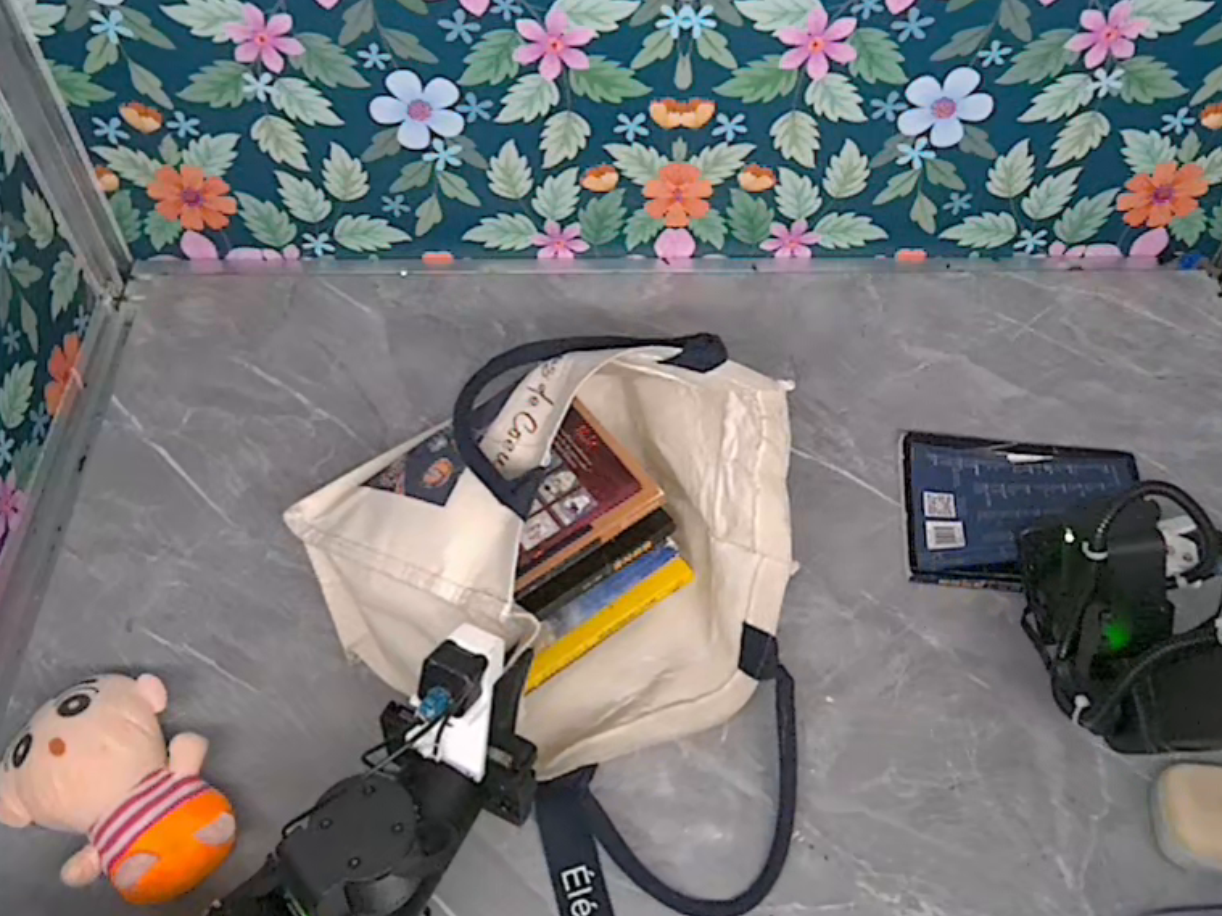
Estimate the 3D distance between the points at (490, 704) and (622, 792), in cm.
24.0
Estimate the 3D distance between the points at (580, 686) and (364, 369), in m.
0.397
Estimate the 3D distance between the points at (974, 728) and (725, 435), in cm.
30.1
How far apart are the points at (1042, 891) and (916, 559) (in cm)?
26.2
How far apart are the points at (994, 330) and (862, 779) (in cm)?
49.3
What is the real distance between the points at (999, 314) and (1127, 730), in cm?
55.5
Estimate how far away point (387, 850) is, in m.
0.614
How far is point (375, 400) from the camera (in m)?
1.123
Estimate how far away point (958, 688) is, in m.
0.941
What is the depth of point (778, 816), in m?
0.859
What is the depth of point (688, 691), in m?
0.897
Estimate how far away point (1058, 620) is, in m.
0.801
